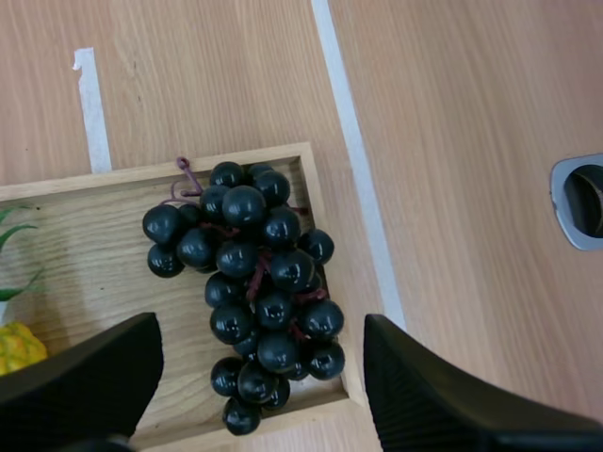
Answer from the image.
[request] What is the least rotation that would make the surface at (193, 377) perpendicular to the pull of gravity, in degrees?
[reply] 0°
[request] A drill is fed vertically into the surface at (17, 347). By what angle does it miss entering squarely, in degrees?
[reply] 73°
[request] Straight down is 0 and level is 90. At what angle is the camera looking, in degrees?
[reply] 10°
